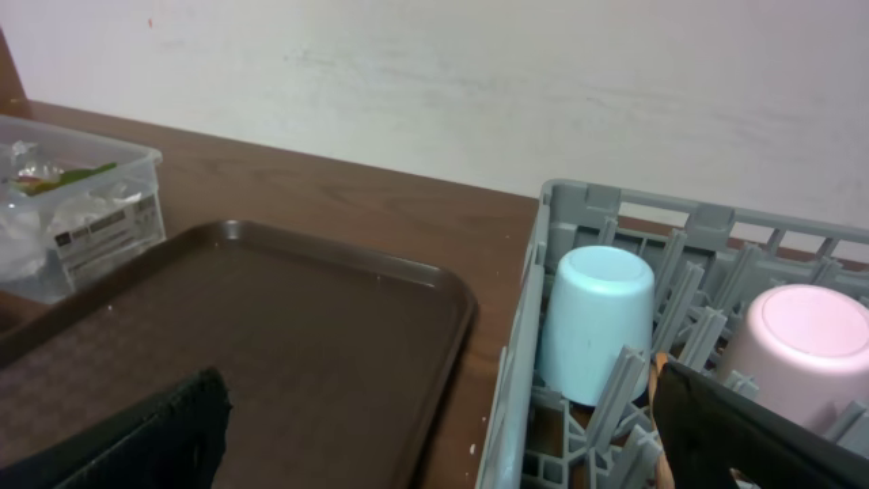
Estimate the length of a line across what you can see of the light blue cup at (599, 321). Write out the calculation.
True span ≈ 10.3 cm
Opposite edges: (579, 404), (618, 248)
Span in pixels = √((618 − 579)² + (404 − 248)²) = 161 px
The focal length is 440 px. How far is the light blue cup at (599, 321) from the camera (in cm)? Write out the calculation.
Depth = focal length × true span ÷ span in pixels = 440 × 10.3 ÷ 161 = 28.1 cm
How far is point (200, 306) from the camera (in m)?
0.366
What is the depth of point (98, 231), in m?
0.354
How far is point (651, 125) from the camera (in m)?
0.518
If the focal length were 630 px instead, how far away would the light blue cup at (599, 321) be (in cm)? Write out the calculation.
Depth = focal length × true span ÷ span in pixels = 630 × 10.3 ÷ 161 = 40.3 cm
